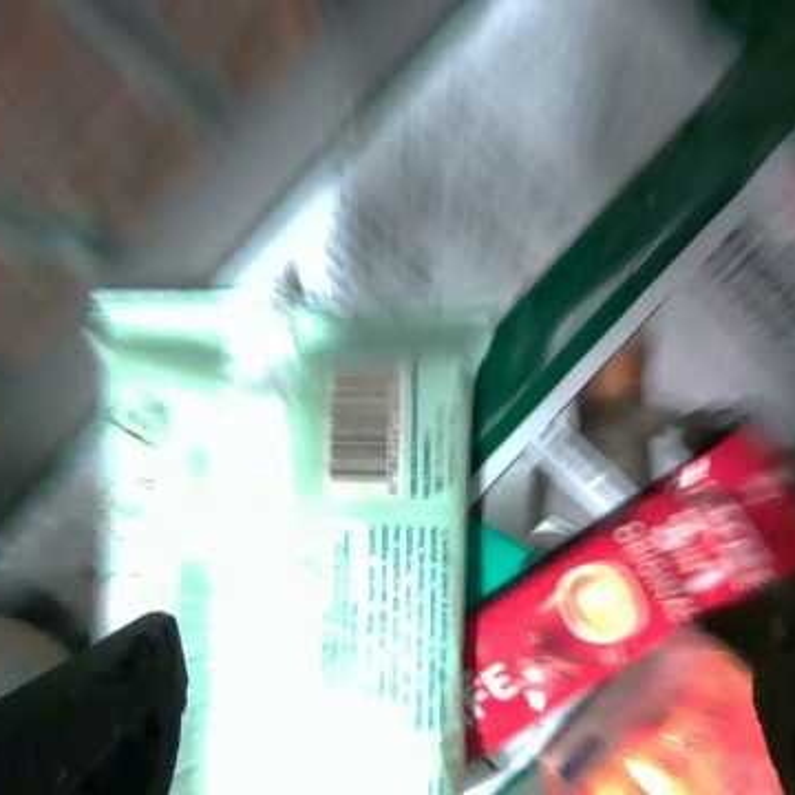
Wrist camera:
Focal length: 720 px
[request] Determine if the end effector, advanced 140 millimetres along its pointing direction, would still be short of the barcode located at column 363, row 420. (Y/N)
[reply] N
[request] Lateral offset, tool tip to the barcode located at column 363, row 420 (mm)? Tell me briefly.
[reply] 23 millimetres to the left, approximately.
